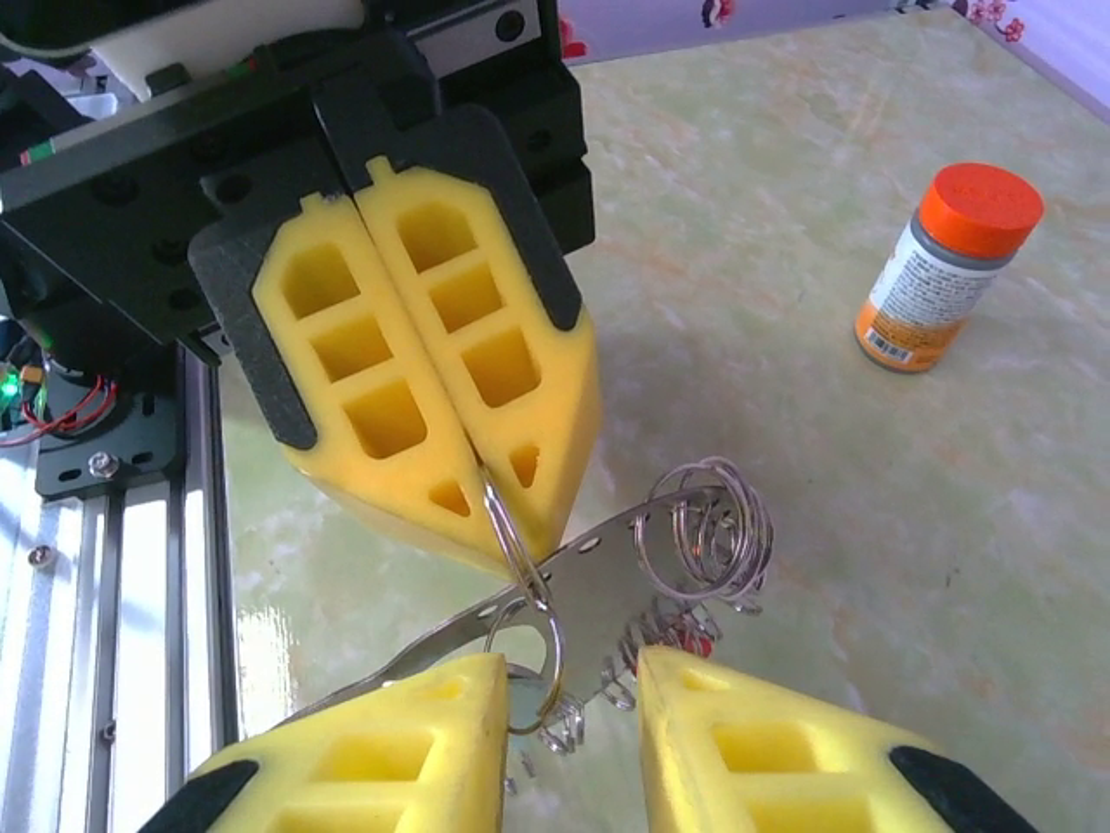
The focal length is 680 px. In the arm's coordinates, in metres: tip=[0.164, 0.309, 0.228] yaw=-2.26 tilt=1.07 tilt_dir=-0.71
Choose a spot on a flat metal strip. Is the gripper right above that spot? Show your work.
Flat metal strip: pixel (599, 564)
Spot straight below the gripper: below the image
Offset right in the image ≈ 0.006 m
Offset up in the image ≈ 0.021 m
Image right, in the arm's axes = (cos(yaw), sin(yaw)) = (cos(-2.26), sin(-2.26)) = (-0.636, -0.772)
Image up, in the arm's axes = (-sin(yaw), cos(yaw)) = (0.772, -0.636)
Move = offset right * image right + offset up * image up = 0.006 * (-0.636, -0.772) + 0.021 * (0.772, -0.636) = (0.012, -0.018) m
Target = tip + move = (0.164, 0.309) + (0.012, -0.018) = (0.176, 0.291) m
Length of the move = sqrt(0.012^2 + (-0.018)^2) = 0.022 m
Lined up (within 0.02 m)? 0.022 >= 0.02, so no
